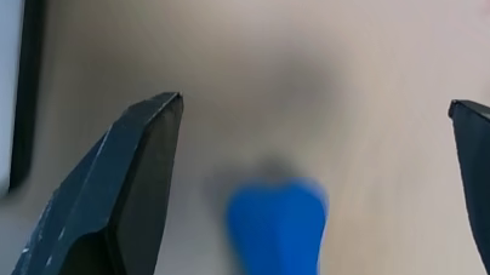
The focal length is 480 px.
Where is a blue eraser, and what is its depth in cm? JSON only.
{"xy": [275, 238], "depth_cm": 14.1}
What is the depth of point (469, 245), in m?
0.147
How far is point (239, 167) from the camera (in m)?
0.151
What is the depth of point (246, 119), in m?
0.152
